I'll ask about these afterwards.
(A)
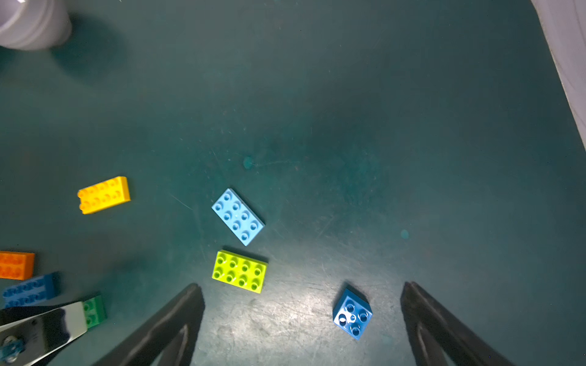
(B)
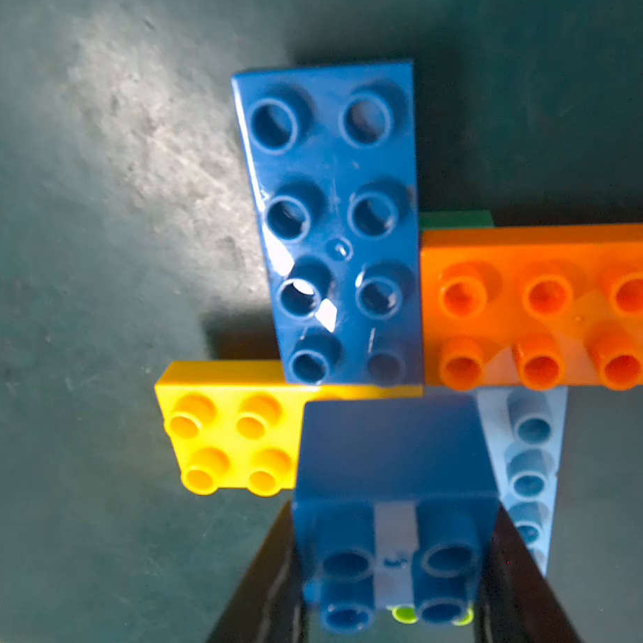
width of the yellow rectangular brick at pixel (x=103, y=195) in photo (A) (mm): 36
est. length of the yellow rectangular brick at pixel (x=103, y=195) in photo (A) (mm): 74
